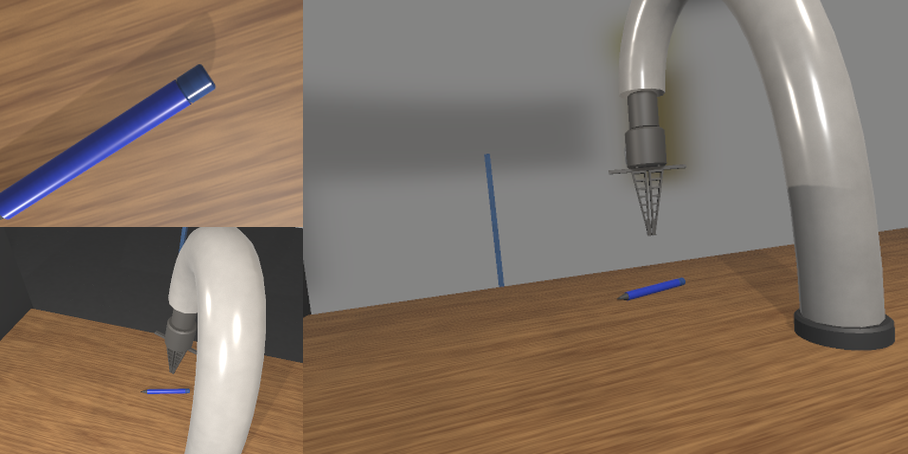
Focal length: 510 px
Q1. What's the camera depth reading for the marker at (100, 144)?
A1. About 0.246 metres.

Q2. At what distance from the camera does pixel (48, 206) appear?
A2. About 0.274 metres.

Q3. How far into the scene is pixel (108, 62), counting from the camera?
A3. About 0.243 metres.

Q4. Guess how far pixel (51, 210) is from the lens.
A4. About 0.275 metres.

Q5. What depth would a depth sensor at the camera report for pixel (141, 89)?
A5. About 0.251 metres.

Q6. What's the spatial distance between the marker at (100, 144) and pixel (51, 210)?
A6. About 0.056 metres.

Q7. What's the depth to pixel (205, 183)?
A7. About 0.276 metres.

